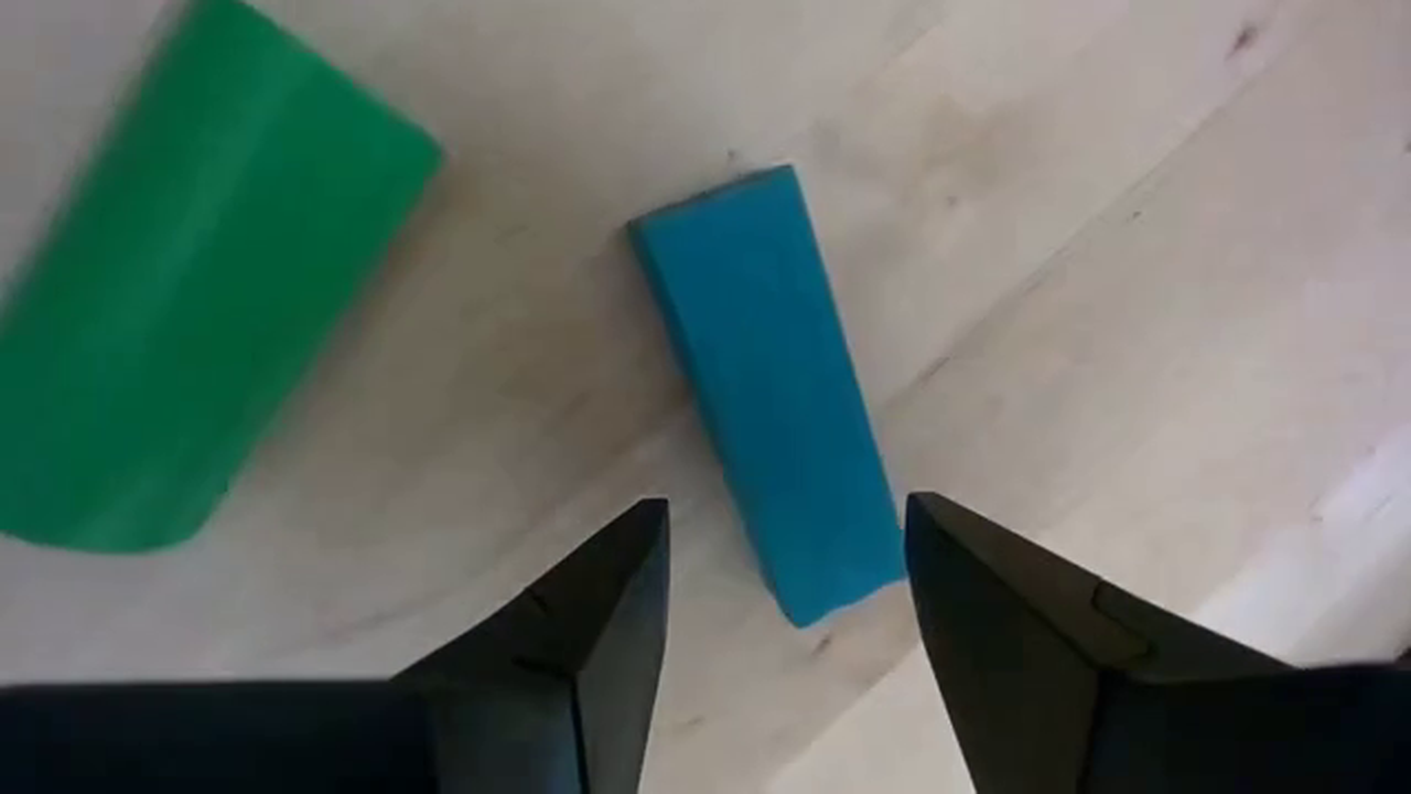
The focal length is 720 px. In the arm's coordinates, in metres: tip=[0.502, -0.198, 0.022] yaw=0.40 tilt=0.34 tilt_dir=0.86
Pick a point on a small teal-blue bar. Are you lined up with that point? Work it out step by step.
Small teal-blue bar: at (770, 382)
Going straight down, the gripper lands at: (767, 506)
Offset right in the image ≈ 0.001 m
Offset up in the image ≈ 0.020 m
Image right, in the arm's axes = (cos(yaw), sin(yaw)) = (cos(0.40), sin(0.40)) = (0.921, 0.389)
Image up, in the arm's axes = (-sin(yaw), cos(yaw)) = (-0.389, 0.921)
Move = offset right × image right + offset up × image up = 0.001 × (0.921, 0.389) + 0.020 × (-0.389, 0.921) = (-0.007, 0.019) m
Target = tip + move = (0.502, -0.198) + (-0.007, 0.019) = (0.495, -0.179) m
Distance to move = √((-0.007)² + 0.019²) = 0.02025 m
Lined up (within 0.02 m)? 0.02025 ≥ 0.02, so no
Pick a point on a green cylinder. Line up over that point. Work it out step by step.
Green cylinder: at (188, 312)
Going straight down, the gripper lands at: (767, 506)
Offset right in the image ≈ -0.073 m
Offset up in the image ≈ 0.034 m
Image right, in the arm's axes = (cos(yaw), sin(yaw)) = (cos(0.40), sin(0.40)) = (0.921, 0.389)
Image up, in the arm's axes = (-sin(yaw), cos(yaw)) = (-0.389, 0.921)
Move = offset right × image right + offset up × image up = -0.073 × (0.921, 0.389) + 0.034 × (-0.389, 0.921) = (-0.080, 0.003) m
Target = tip + move = (0.502, -0.198) + (-0.080, 0.003) = (0.422, -0.195) m
Distance to move = √((-0.080)² + 0.003²) = 0.080 m
Already lined up (within 0.02 m)? 0.080 ≥ 0.02, so no
